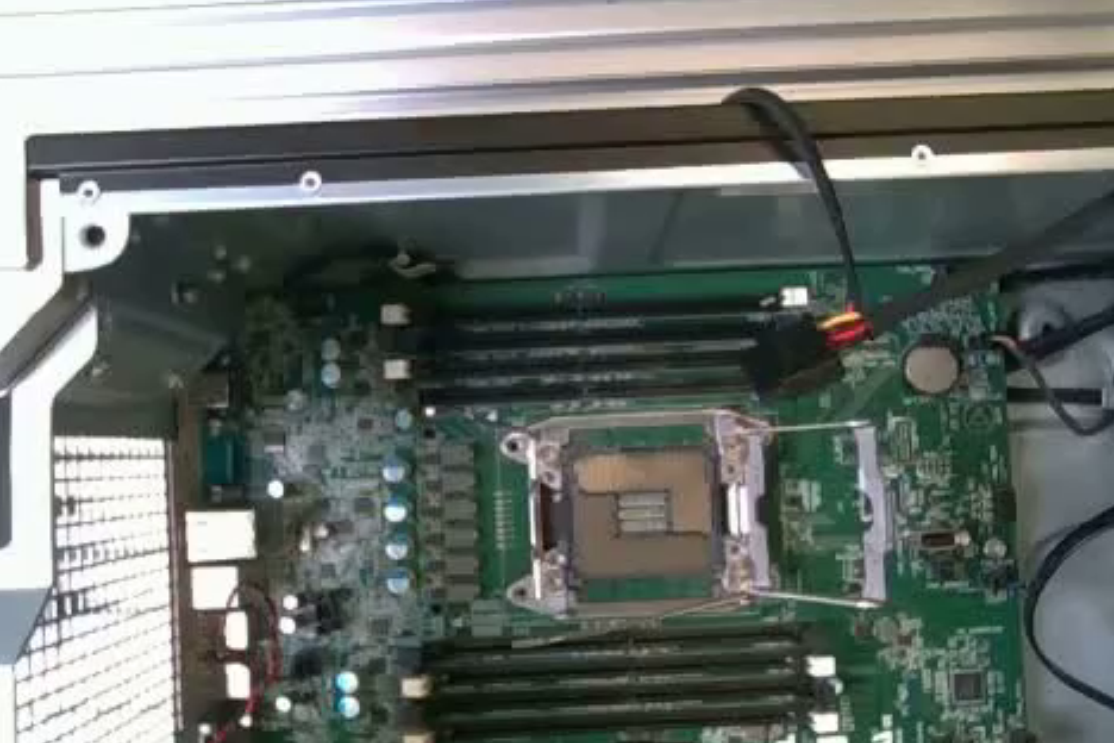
the square silver processor width ... 0.087m
